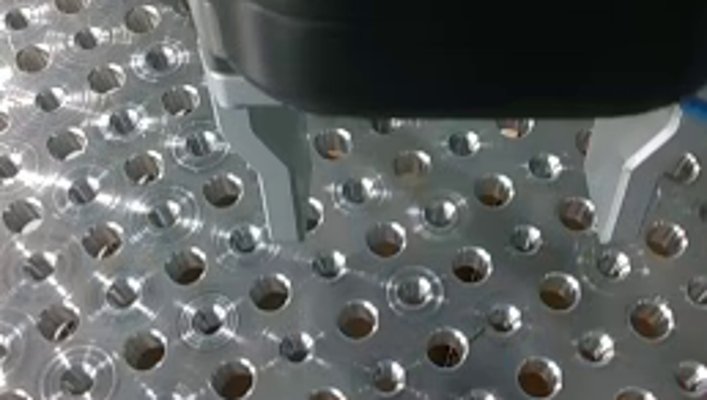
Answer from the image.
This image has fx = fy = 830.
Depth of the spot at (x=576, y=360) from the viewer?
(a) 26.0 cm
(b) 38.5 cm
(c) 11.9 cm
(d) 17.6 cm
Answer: d
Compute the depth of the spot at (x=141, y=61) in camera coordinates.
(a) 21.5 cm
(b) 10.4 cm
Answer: a
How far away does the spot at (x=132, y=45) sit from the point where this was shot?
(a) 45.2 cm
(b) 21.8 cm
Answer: b
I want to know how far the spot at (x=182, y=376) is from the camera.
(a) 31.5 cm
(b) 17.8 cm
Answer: b
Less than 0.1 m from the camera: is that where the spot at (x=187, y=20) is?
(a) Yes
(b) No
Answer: b
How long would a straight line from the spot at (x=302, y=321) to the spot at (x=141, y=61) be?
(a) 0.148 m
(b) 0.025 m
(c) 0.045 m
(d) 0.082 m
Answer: d
